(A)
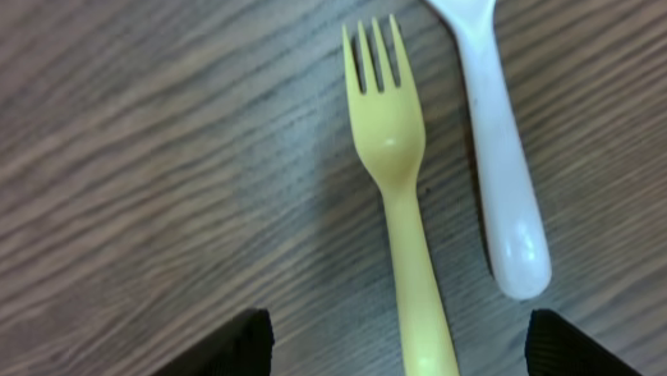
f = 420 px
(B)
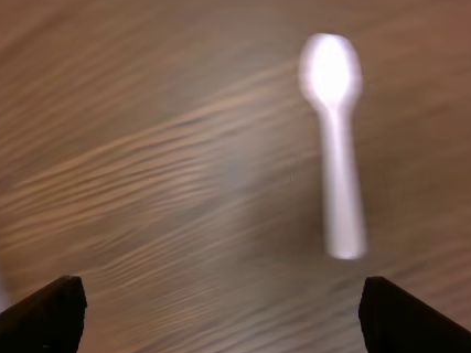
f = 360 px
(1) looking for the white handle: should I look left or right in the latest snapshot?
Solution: Right.
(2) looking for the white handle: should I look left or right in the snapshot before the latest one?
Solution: Right.
